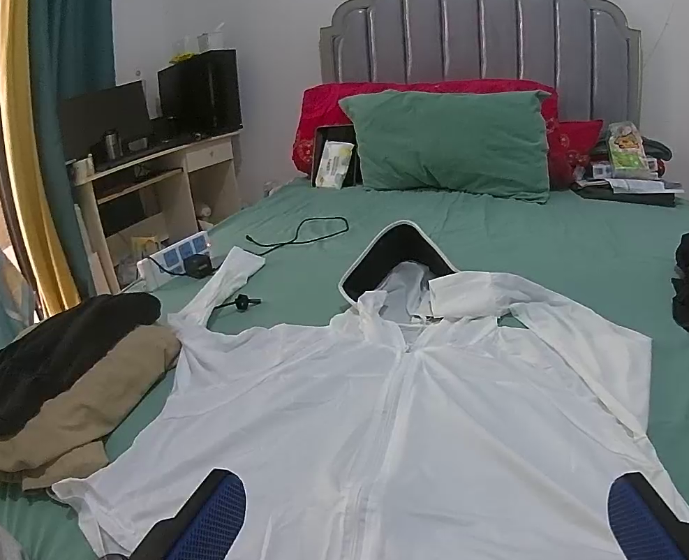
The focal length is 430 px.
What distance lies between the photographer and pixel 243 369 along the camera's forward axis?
535mm

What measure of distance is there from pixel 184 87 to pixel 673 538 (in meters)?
2.251

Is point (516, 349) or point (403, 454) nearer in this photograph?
point (403, 454)

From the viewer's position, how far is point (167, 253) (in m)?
0.885

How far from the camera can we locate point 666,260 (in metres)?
0.714

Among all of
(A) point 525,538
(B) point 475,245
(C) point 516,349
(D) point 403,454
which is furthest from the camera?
(B) point 475,245

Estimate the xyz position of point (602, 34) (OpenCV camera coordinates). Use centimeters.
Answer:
(100.9, -112.3, 138.5)

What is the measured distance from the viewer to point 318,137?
1565mm

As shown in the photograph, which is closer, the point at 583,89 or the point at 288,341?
the point at 288,341

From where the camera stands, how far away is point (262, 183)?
224.8 cm

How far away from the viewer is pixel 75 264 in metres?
1.478

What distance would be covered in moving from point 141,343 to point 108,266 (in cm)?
125.9

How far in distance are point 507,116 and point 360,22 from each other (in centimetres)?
100.3

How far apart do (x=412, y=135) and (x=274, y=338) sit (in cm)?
93.3

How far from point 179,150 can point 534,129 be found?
56.96 inches

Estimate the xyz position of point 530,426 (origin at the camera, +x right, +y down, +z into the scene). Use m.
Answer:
(0.178, 0.140, 0.369)

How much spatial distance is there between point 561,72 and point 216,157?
5.214 feet

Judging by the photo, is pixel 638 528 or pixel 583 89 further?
pixel 583 89

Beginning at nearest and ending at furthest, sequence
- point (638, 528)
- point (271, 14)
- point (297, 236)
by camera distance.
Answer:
1. point (638, 528)
2. point (297, 236)
3. point (271, 14)

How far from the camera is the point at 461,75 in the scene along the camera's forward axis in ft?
5.586

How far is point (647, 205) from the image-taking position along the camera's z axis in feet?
3.535

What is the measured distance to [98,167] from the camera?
5.053ft

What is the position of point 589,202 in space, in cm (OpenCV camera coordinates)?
(71.2, -25.8, 112.5)
